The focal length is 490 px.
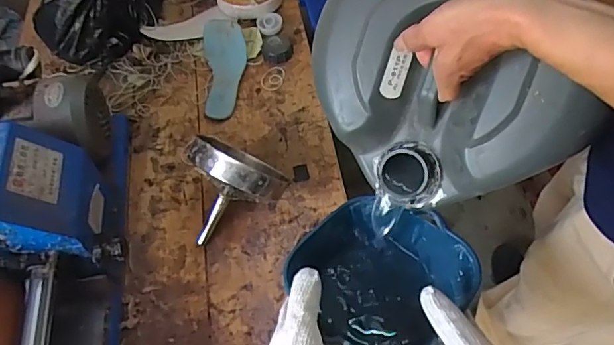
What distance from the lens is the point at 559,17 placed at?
35.9cm

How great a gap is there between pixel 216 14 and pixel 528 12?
0.813 m

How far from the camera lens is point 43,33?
3.246ft

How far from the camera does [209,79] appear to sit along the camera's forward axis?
0.948 meters

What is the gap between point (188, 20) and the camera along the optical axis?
41.42 inches

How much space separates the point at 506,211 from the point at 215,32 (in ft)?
3.545

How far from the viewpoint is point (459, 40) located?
0.409m

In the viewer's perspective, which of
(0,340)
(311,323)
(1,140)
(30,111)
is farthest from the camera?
(30,111)

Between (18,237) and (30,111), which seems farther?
(30,111)

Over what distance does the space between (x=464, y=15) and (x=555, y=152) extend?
0.578 feet

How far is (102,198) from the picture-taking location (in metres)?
0.707

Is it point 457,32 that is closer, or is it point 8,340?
point 457,32

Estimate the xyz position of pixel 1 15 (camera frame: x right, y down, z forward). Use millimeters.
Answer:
(-901, -463, 1439)

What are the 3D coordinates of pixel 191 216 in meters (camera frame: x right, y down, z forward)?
(-0.184, 0.071, 0.782)

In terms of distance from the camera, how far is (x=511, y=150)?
1.560 ft

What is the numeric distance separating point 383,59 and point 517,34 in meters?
0.155

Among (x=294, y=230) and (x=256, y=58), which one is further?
(x=256, y=58)

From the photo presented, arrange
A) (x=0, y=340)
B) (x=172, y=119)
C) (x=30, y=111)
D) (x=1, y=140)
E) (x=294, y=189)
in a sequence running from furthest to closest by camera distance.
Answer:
(x=172, y=119)
(x=294, y=189)
(x=30, y=111)
(x=1, y=140)
(x=0, y=340)

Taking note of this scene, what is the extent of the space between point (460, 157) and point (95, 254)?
45.1 centimetres

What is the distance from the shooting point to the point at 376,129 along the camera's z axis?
0.554 m

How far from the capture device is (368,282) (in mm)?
604

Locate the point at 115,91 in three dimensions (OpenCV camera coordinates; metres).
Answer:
(-0.368, -0.155, 0.938)

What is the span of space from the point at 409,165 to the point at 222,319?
34.6 centimetres
